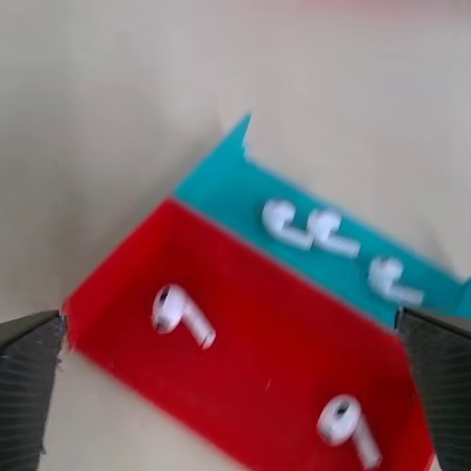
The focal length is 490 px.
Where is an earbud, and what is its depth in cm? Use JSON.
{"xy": [342, 422], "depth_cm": 21.5}
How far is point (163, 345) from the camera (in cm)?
23.1
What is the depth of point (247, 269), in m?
0.236
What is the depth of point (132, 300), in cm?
23.9
